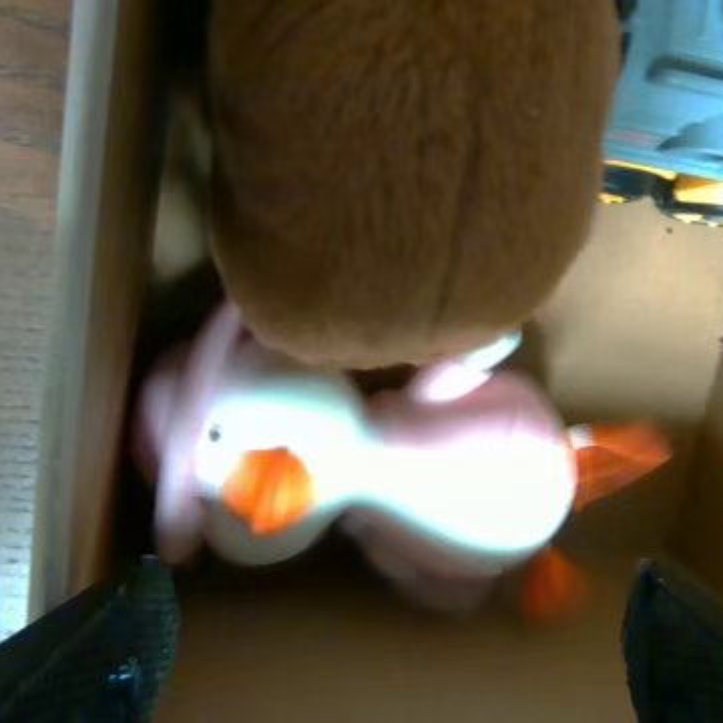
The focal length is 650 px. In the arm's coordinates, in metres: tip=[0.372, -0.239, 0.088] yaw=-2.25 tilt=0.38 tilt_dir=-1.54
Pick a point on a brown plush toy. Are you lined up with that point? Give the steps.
Brown plush toy: at (408, 111)
Going straight down, the gripper lands at: (321, 478)
Offset right in the picture ≈ 0.007 m
Offset up in the picture ≈ 0.069 m
Picture right, in the arm's axes = (cos(yaw), sin(yaw)) = (cos(-2.25), sin(-2.25)) = (-0.628, -0.778)
Picture up, in the arm's axes = (-sin(yaw), cos(yaw)) = (0.778, -0.628)
Move = offset right * picture right + offset up * picture up = 0.007 * (-0.628, -0.778) + 0.069 * (0.778, -0.628) = (0.049, -0.049) m
Goal = tip + move = (0.372, -0.239) + (0.049, -0.049) = (0.421, -0.288) m
Distance to move = sqrt(0.049^2 + (-0.049)^2) = 0.069 m
Lined up (within 0.02 m)? 0.069 >= 0.02, so no
